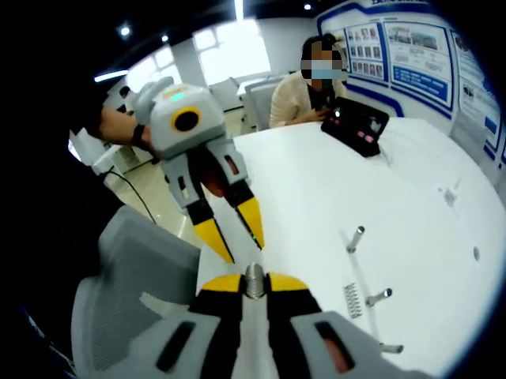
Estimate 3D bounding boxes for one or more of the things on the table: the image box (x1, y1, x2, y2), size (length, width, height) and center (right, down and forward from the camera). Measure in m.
metal bolt: [346, 226, 364, 253], [0.014, 0.010, 0.059], [0.144, 0.074, 0.198] m

